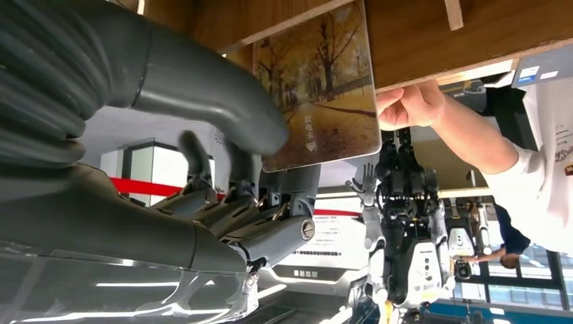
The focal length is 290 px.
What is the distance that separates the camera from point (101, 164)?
3.737m

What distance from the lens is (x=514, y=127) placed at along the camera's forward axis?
2.986 feet

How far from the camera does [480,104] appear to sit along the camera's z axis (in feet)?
8.026

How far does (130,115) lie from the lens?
252.0 cm

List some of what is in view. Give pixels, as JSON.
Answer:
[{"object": "room key card", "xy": [317, 88]}]
